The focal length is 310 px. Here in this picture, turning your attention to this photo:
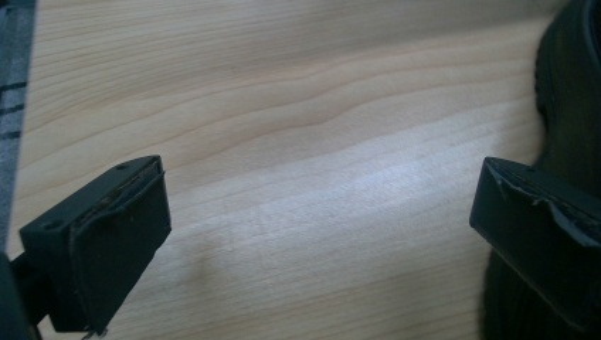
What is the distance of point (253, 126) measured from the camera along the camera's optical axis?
0.14 meters

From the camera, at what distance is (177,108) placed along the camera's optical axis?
0.463 feet

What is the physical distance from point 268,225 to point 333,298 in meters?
0.04

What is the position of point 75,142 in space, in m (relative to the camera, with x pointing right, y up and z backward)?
(-0.097, 0.012, -0.131)

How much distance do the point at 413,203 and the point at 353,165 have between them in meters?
0.03

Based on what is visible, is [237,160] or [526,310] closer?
[526,310]

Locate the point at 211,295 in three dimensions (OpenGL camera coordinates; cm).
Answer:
(-3.2, -4.4, -10.9)

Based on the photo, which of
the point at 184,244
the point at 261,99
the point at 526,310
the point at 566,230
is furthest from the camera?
the point at 261,99

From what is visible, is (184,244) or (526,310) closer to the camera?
(526,310)

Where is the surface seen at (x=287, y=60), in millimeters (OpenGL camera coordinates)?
(-7, 56, -156)

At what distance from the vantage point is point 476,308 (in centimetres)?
11.1

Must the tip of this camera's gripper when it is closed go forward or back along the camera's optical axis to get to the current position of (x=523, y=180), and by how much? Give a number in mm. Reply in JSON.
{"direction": "back", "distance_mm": 40}

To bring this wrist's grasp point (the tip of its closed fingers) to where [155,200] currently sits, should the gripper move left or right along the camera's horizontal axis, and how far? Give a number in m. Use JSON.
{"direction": "left", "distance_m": 0.048}

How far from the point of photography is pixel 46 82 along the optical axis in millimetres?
144

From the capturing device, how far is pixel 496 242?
0.08 m

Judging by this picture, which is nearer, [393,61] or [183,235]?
[183,235]

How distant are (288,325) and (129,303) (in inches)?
2.20

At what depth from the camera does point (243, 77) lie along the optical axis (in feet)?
0.49

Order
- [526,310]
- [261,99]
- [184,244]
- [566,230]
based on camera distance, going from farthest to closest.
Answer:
[261,99] → [184,244] → [526,310] → [566,230]

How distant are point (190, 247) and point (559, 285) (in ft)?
0.35

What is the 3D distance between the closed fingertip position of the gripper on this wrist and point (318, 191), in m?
0.02

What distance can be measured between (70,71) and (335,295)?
0.16 metres

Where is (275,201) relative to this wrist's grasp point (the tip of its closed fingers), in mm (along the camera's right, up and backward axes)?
(-20, -11, -13)

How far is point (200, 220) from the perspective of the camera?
120 mm

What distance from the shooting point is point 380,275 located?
114mm

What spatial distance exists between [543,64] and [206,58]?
17.5 cm

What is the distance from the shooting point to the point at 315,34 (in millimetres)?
165
